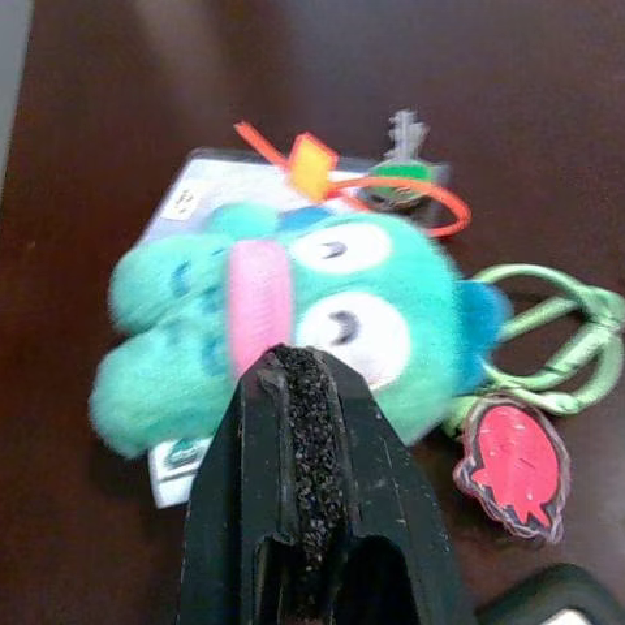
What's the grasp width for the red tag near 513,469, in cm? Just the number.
2.5
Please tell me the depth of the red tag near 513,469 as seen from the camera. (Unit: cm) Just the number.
12.8
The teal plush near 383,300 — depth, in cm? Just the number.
12.6
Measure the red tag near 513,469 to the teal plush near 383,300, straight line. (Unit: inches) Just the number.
2.1
